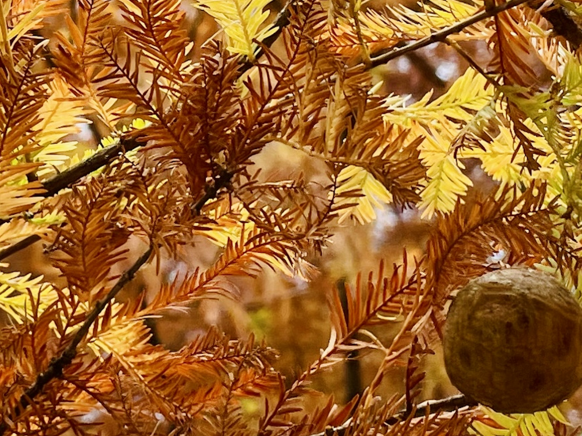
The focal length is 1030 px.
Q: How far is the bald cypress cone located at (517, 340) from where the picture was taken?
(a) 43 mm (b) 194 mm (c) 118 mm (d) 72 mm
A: b
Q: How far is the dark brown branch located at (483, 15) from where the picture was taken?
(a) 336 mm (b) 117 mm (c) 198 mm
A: c
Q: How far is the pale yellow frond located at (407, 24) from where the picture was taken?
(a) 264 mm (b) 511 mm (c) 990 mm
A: a
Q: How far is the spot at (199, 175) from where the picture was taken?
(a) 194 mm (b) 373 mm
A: a
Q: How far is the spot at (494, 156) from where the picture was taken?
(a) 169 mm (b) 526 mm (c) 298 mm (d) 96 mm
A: c
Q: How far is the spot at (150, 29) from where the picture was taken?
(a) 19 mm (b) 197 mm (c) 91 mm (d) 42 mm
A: b
